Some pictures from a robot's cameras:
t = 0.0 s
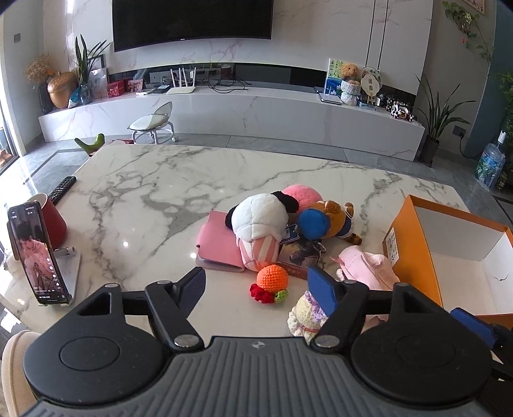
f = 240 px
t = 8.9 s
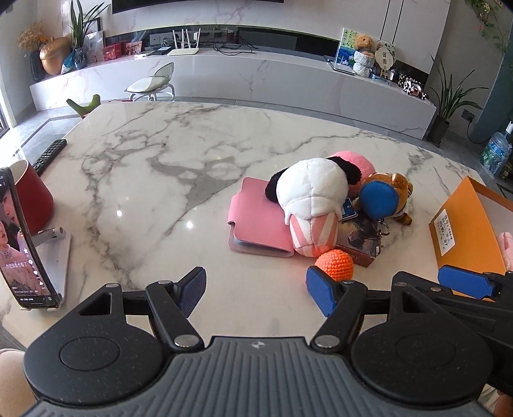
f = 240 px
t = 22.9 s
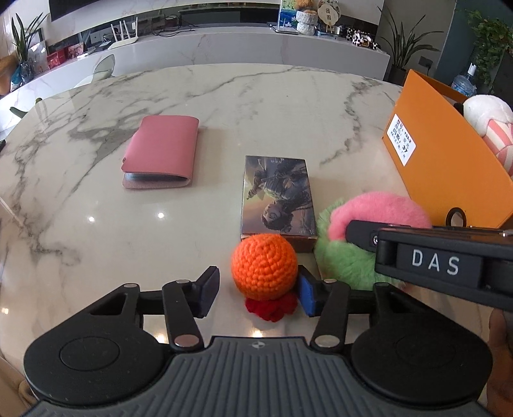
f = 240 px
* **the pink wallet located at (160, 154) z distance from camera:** 8.4 inches.
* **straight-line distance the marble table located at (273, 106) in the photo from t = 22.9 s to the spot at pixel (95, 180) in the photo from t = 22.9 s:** 10.0 inches.
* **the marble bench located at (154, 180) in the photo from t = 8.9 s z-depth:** 13.0 inches.
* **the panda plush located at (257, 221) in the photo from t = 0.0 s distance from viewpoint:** 12.4 inches.
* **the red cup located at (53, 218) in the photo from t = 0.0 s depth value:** 12.4 inches.
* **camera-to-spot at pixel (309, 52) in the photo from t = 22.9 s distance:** 47.5 inches.
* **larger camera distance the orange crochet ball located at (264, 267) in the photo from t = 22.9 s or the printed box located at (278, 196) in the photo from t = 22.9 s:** The printed box.
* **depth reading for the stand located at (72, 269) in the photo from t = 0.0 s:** 11.9 inches.
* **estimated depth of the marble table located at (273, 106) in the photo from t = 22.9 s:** 12.6 inches.
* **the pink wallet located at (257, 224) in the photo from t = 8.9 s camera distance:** 10.6 inches.
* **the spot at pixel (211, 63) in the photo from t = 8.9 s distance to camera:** 48.0 inches.
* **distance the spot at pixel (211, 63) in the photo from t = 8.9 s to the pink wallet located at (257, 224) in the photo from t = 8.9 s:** 53.3 inches.
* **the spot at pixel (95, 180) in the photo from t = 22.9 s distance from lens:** 8.6 inches.
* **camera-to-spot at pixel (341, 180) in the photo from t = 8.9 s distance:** 9.7 inches.
